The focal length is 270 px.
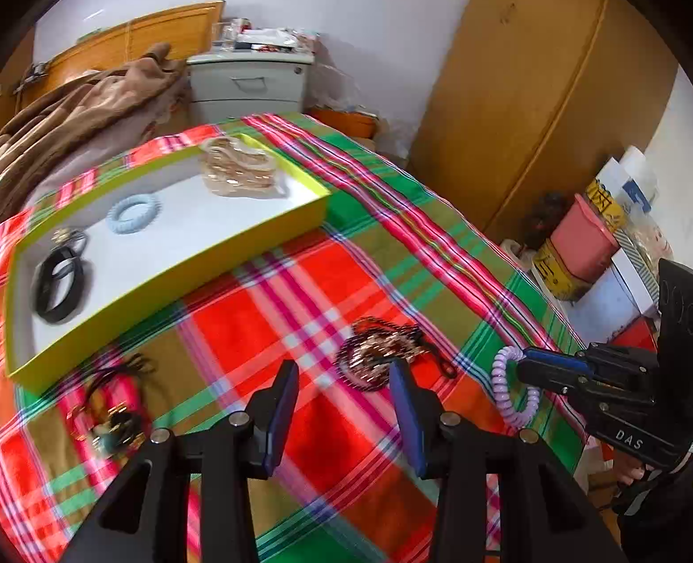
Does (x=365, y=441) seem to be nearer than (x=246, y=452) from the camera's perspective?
No

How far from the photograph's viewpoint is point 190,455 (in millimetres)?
60

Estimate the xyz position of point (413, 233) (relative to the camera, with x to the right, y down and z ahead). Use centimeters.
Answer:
(6.4, -4.7, 25.5)

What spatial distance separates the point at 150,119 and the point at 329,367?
793mm

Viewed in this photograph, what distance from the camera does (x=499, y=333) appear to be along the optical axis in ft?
0.663

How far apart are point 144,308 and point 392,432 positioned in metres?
0.166

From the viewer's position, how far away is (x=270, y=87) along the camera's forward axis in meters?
0.679

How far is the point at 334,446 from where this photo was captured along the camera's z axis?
0.411 ft

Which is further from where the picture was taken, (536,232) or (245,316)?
(536,232)

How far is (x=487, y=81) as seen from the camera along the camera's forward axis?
0.687 m

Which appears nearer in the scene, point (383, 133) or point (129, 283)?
point (129, 283)

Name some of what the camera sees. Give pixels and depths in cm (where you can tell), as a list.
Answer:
- lilac spiral hair tie (516, 390)
- pale blue scrunchie (134, 213): 19.1 cm
- plaid bedspread (436, 239): 25.9 cm
- black band (58, 288)

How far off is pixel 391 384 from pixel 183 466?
0.090m

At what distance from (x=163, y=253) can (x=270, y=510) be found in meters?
0.186

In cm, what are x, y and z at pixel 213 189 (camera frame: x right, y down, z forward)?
(-12.3, -8.7, 22.4)

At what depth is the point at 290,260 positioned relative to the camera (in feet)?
0.649

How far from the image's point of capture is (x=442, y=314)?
0.662 ft

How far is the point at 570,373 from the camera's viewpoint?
0.121 meters
